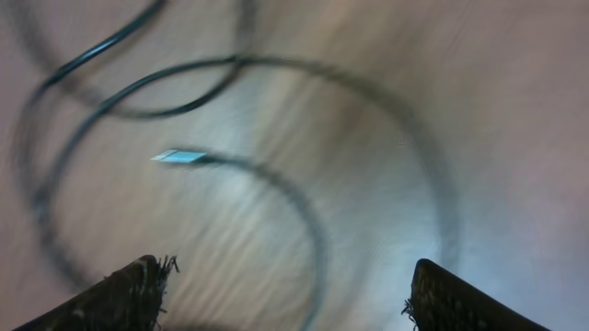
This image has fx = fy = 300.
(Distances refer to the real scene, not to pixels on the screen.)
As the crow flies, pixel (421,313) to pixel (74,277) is 26.0cm.
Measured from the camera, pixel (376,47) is 19.7cm away.
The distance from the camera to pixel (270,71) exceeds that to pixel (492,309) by 14.0cm.
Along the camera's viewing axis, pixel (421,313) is 8.7cm out.
